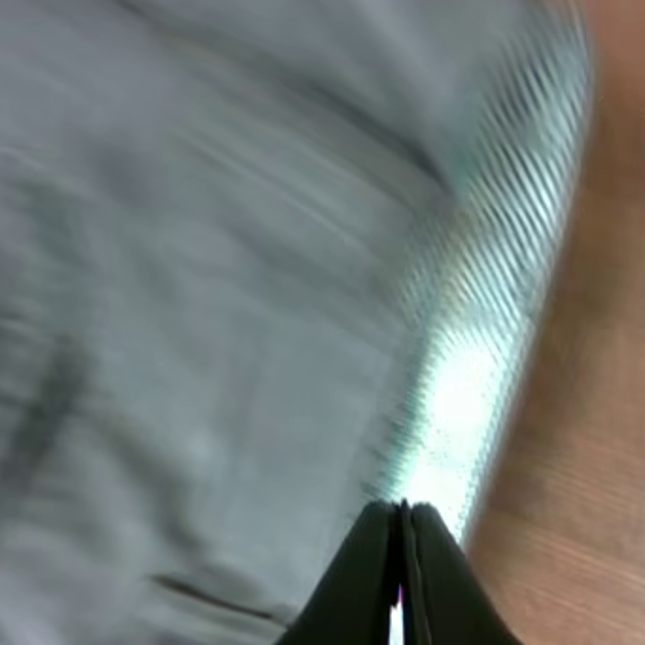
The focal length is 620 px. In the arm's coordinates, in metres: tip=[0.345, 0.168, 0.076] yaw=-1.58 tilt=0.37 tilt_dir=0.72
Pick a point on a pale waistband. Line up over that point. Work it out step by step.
Pale waistband: pixel (481, 347)
Going straight down, the gripper lands at: (473, 381)
Gap right in the image: about 0.003 m
Gap up in the image: about 0.010 m
Image right, in the arm's axes = (cos(yaw), sin(yaw)) = (cos(-1.58), sin(-1.58)) = (-0.009, -1.000)
Image up, in the arm's axes = (-sin(yaw), cos(yaw)) = (1.000, -0.009)
Move = gap right * image right + gap up * image up = 0.003 * (-0.009, -1.000) + 0.010 * (1.000, -0.009) = (0.010, -0.003) m
Target = tip + move = (0.345, 0.168) + (0.010, -0.003) = (0.355, 0.165) m
Length of the move = sqrt(0.010^2 + (-0.003)^2) = 0.010 m
Lined up already (within 0.02 m)? 0.010 < 0.02, so yes
